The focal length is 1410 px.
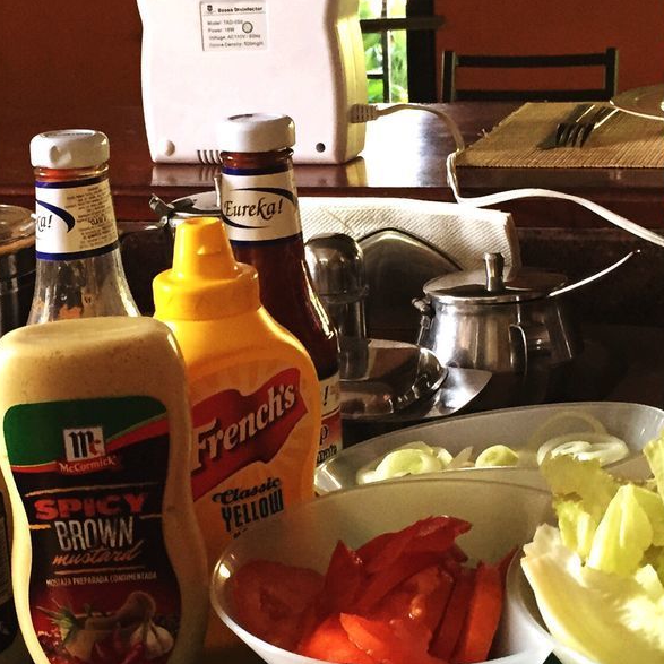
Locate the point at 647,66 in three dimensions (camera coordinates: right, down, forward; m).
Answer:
(0.98, -0.83, 4.43)

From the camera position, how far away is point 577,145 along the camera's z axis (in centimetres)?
134

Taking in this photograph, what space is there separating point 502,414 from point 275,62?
60cm

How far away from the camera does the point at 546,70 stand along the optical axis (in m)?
4.51

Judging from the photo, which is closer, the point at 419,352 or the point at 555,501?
the point at 555,501

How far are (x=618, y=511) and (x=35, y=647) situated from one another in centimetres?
25

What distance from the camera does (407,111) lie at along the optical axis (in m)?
1.68

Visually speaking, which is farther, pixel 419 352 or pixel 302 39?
pixel 302 39

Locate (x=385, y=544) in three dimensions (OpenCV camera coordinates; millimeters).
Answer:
(23, 93, 620)

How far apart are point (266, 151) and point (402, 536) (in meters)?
0.21

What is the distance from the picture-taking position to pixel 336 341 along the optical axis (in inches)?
33.0

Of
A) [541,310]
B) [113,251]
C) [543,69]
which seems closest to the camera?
[113,251]

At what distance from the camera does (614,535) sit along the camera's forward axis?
1.80ft

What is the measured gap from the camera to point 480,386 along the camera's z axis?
0.97 meters

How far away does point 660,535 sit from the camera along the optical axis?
1.81ft

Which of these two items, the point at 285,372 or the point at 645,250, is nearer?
the point at 285,372

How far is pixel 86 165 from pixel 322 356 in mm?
203

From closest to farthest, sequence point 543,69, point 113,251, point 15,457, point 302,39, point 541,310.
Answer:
point 15,457 → point 113,251 → point 541,310 → point 302,39 → point 543,69

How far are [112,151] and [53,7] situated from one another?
3411mm

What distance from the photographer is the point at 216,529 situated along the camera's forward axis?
0.66m

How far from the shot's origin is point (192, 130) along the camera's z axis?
1.37m

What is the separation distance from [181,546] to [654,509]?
193 mm

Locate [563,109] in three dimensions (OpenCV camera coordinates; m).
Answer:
(0.26, -0.25, 1.57)
